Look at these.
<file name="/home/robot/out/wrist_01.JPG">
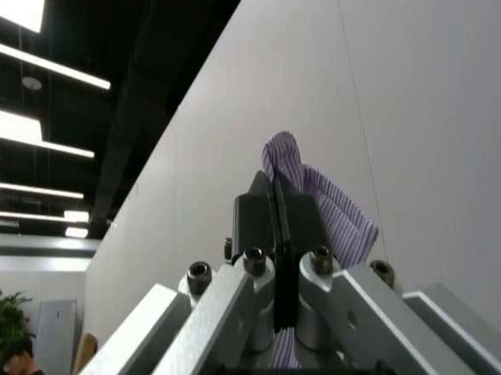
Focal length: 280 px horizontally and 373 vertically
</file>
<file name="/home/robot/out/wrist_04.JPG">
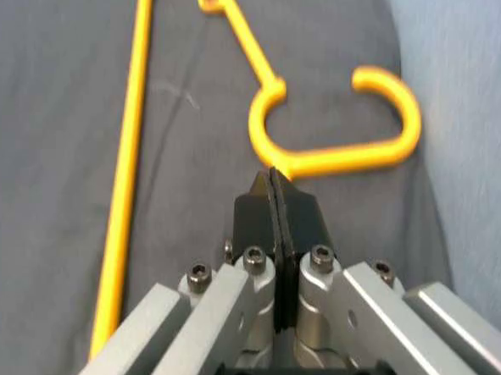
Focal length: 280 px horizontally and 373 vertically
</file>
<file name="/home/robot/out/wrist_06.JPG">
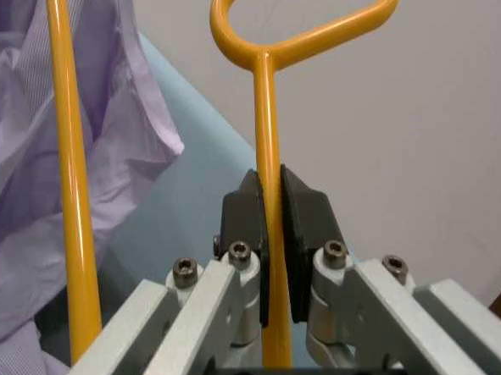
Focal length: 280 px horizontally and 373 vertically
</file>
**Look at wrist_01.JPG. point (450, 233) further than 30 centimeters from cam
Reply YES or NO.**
YES.

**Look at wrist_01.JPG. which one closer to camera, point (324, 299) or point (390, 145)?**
Point (324, 299), I think.

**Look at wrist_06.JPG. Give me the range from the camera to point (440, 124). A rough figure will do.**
Approximately 63 centimeters.

